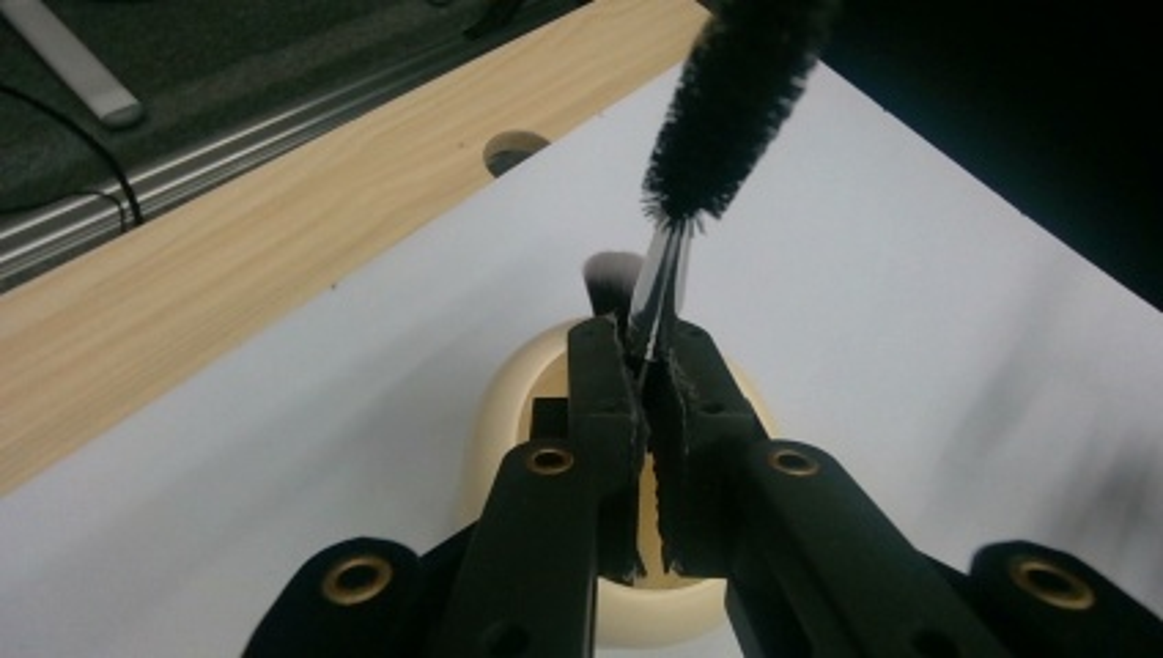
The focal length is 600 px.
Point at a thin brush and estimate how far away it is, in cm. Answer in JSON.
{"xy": [763, 34], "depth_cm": 6.9}
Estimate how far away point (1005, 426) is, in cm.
33.3
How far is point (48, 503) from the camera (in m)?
0.220
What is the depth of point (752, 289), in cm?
33.8
